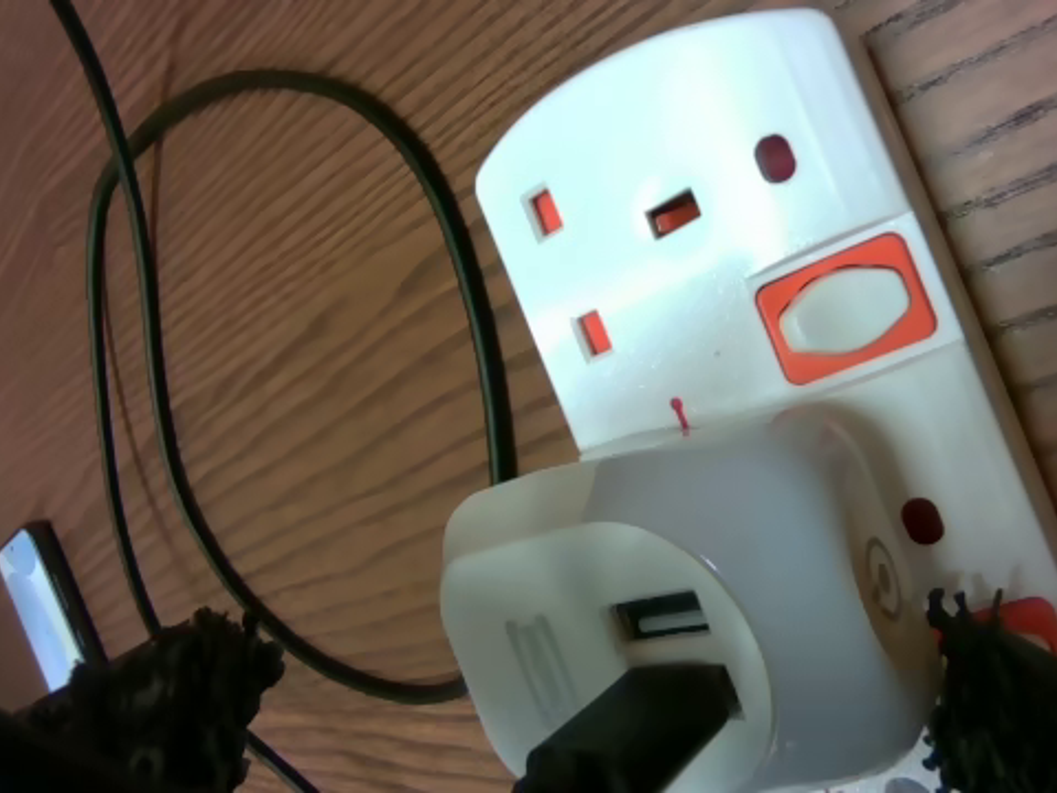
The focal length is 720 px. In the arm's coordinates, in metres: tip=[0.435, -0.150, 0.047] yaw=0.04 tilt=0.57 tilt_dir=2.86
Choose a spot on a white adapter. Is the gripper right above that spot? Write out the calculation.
White adapter: pixel (655, 549)
Going straight down, the gripper lands at: (604, 655)
Gap right in the image ≈ 0.010 m
Gap up in the image ≈ 0.020 m
Image right, in the arm's axes = (cos(yaw), sin(yaw)) = (cos(0.04), sin(0.04)) = (0.999, 0.040)
Image up, in the arm's axes = (-sin(yaw), cos(yaw)) = (-0.040, 0.999)
Move = gap right × image right + gap up × image up = 0.010 × (0.999, 0.040) + 0.020 × (-0.040, 0.999) = (0.009, 0.020) m
New position = tip + move = (0.435, -0.150) + (0.009, 0.020) = (0.444, -0.130) m
Length of the move = √(0.009² + 0.020²) = 0.022 m
Lined up (within 0.02 m)? 0.022 ≥ 0.02, so no
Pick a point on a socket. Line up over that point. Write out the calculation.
Socket: pixel (681, 133)
Going straight down, the gripper lands at: (604, 655)
Gap right in the image ≈ -0.005 m (measured in the arm's xy plane; from this camera angle, the point appears right of the landing spot)
Gap up in the image ≈ 0.068 m
Image right, in the arm's axes = (cos(yaw), sin(yaw)) = (cos(0.04), sin(0.04)) = (0.999, 0.040)
Image up, in the arm's axes = (-sin(yaw), cos(yaw)) = (-0.040, 0.999)
Move = gap right × image right + gap up × image up = -0.005 × (0.999, 0.040) + 0.068 × (-0.040, 0.999) = (-0.008, 0.068) m
New position = tip + move = (0.435, -0.150) + (-0.008, 0.068) = (0.427, -0.082) m
Length of the move = √((-0.008)² + 0.068²) = 0.068 m
Lined up before the move (within 0.02 m)? 0.068 ≥ 0.02, so no
